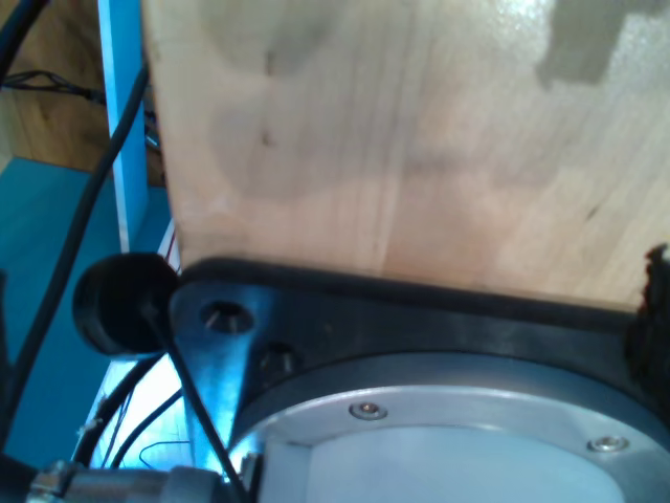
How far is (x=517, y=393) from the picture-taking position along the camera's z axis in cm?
13.2

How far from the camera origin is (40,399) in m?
1.139

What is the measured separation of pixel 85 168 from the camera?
1340 millimetres

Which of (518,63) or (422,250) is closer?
(518,63)

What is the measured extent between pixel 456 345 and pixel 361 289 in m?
0.024

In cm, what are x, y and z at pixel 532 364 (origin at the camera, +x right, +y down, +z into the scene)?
(4.2, 2.3, 13.4)

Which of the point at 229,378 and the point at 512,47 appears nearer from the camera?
the point at 512,47

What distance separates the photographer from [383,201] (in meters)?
0.112

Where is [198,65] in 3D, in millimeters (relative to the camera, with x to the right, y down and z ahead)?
(-20, -28, 96)

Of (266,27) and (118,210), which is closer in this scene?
(266,27)

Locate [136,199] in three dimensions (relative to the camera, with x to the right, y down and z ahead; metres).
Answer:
(-0.378, -0.108, 1.234)

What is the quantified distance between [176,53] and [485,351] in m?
0.084

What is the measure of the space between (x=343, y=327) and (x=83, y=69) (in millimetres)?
1147

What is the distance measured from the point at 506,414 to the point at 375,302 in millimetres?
40

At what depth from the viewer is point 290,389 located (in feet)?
0.470

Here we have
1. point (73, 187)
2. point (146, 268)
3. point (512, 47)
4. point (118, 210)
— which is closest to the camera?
point (512, 47)

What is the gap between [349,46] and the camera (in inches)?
3.60

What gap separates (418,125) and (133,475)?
11.1 centimetres

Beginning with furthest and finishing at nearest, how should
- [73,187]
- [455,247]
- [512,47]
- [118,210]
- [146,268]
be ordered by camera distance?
[73,187] → [118,210] → [146,268] → [455,247] → [512,47]

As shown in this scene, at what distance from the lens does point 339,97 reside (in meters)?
0.098

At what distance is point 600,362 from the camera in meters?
0.133

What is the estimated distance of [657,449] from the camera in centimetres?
14.3
